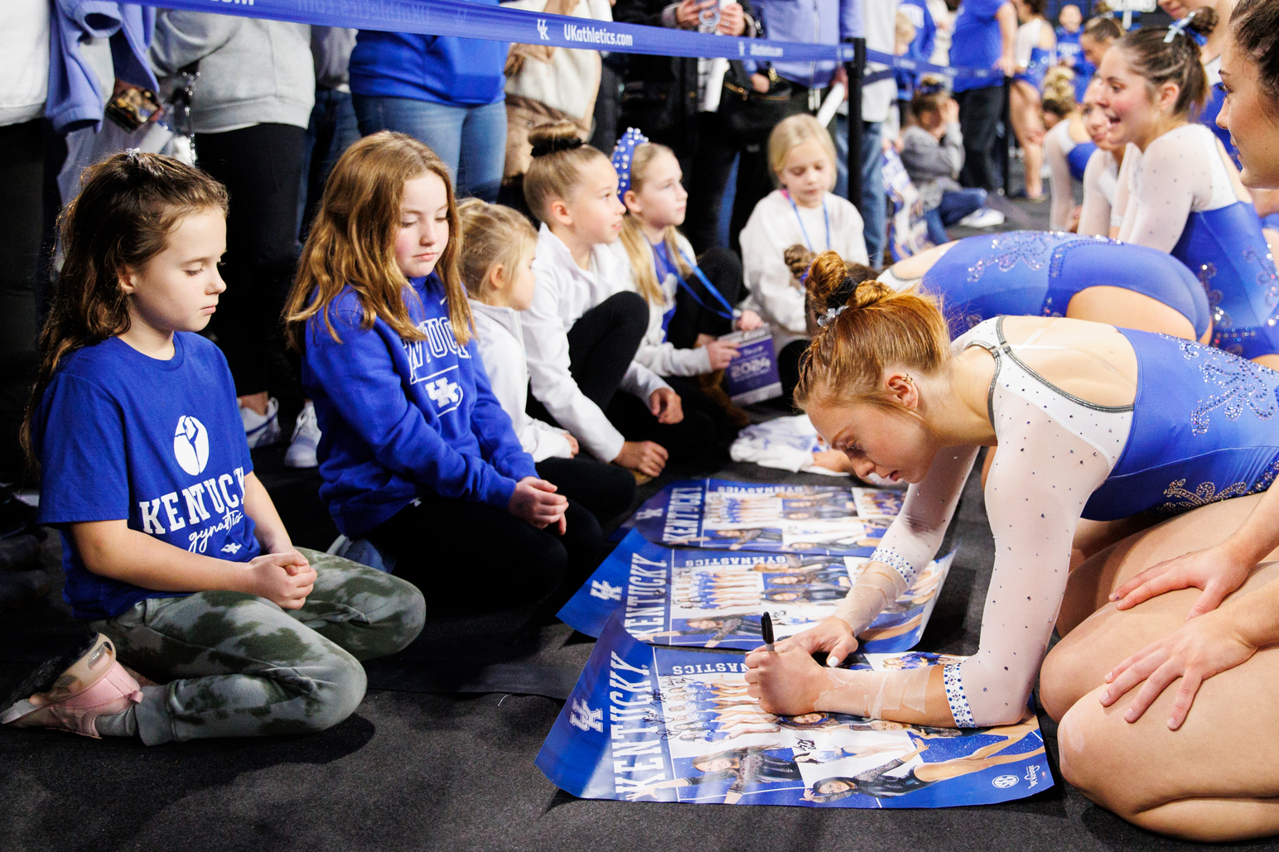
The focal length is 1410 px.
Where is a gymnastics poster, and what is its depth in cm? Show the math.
Position in the image: (765, 752)
Endpoints: (560, 719), (1052, 776)
Size in pixels = sqrt((1052 - 560)^2 + (776 - 719)^2) = 495 px
True size ≈ 55.8 cm
Distance from the camera = focal length * true size / size in pixels = 1410 * 55.8 / 495 = 158.9 cm
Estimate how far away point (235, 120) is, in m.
2.268
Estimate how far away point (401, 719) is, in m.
1.697
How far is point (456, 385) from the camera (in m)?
2.071
